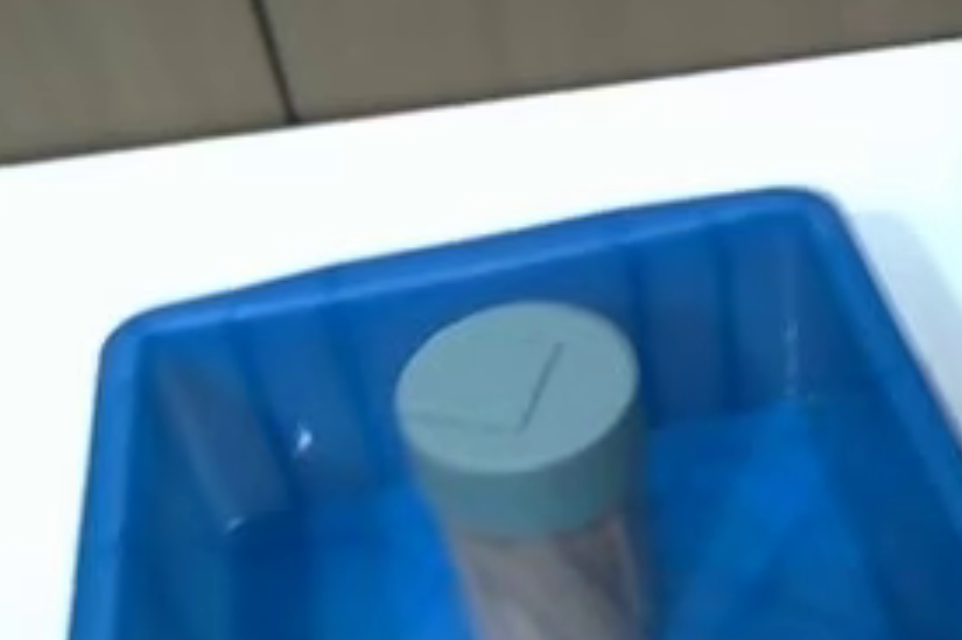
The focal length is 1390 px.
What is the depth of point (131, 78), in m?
0.500
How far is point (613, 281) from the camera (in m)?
0.347
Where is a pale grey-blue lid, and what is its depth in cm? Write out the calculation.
Position in the image: (519, 400)
Edges: (401, 428), (638, 411)
Size in the image = √((638 − 401)² + (428 − 411)²) = 238 px
True size ≈ 4.7 cm
Depth = focal length × true size / size in the image = 1390 × 4.7 / 238 = 27.4 cm
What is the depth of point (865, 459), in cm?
32.4
